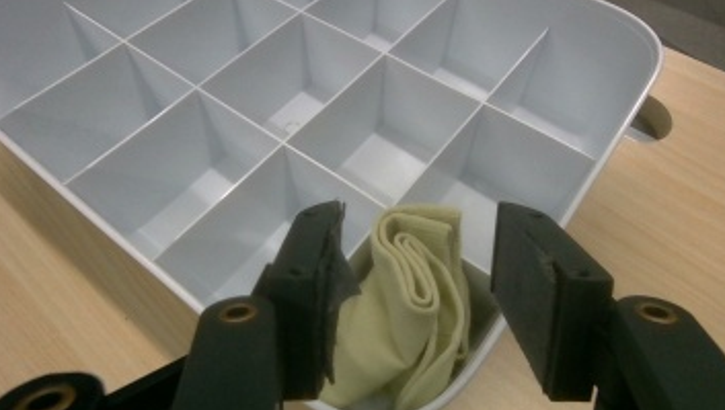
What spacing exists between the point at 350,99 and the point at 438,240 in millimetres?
111

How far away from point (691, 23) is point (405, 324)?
1620 mm

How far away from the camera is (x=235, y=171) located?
0.887 feet

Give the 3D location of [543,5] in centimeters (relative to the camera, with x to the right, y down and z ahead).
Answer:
(9.8, -10.8, 23.7)

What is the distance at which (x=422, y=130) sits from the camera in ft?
0.860

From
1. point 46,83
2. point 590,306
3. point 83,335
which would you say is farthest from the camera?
point 46,83

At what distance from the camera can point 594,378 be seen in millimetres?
72

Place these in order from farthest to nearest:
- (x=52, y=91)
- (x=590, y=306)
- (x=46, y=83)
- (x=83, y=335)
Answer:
(x=46, y=83)
(x=52, y=91)
(x=83, y=335)
(x=590, y=306)

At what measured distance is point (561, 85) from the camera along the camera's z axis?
0.256 m

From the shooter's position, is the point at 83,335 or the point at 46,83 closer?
the point at 83,335

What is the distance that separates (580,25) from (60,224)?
307mm

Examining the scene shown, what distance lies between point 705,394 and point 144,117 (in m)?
0.310

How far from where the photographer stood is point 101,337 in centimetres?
22.4

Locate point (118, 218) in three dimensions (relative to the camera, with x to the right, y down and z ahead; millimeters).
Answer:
(-132, 7, 245)

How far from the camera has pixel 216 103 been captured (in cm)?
23.2

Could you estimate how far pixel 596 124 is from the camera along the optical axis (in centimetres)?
25.1

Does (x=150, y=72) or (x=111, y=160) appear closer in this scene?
(x=111, y=160)

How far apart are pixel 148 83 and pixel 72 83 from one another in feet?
0.128

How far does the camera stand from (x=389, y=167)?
0.270 metres

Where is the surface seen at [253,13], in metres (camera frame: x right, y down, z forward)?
(-0.071, -0.125, 0.292)

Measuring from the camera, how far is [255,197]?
0.741 ft

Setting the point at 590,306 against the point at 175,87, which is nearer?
the point at 590,306
